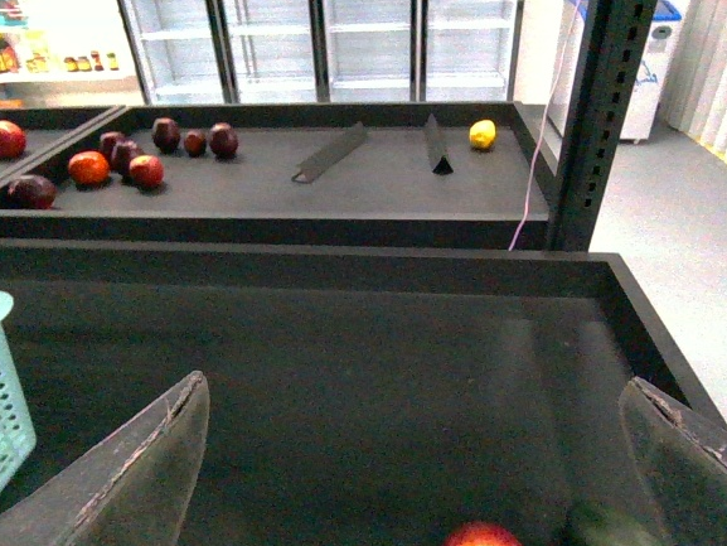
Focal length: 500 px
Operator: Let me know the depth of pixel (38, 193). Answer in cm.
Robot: ~106.1 centimetres
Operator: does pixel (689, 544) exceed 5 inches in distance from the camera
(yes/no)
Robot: no
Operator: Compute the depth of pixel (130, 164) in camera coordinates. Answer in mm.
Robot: ~1174 millimetres
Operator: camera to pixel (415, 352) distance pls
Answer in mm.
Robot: ~688 millimetres
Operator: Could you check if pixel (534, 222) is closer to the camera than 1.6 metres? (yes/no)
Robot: yes
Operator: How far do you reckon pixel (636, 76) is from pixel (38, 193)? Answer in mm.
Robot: ~1124 millimetres
